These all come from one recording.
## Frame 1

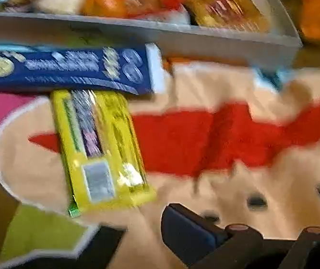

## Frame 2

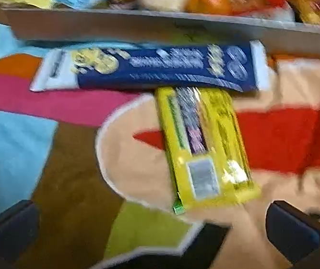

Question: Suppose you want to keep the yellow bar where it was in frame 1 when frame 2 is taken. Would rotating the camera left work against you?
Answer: yes

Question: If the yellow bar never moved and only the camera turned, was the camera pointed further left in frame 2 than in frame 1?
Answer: yes

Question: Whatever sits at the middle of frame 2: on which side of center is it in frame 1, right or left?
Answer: left

